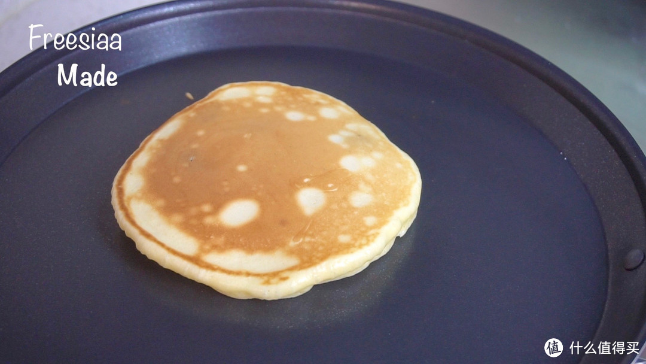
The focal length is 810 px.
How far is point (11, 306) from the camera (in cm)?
28.1
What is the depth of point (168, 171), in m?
0.315
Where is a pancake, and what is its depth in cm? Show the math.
Position in the image: (267, 190)
Opposite edges: (112, 195), (419, 187)
Span in the image = sqrt((419 - 112)**2 + (195 - 187)**2) = 307 px
Real span ~ 11.7 cm
Distance = focal length * real span / span in the image = 810 * 11.7 / 307 = 30.9 cm
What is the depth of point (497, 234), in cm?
31.1
